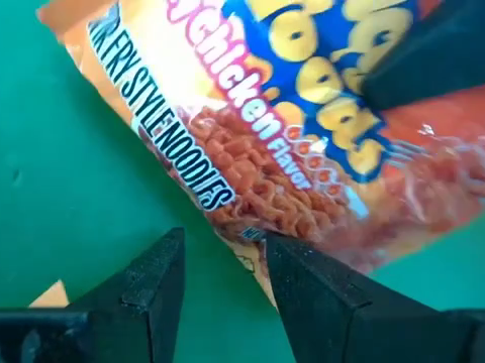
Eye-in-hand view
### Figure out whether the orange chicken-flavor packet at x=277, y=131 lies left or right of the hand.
I'd say right.

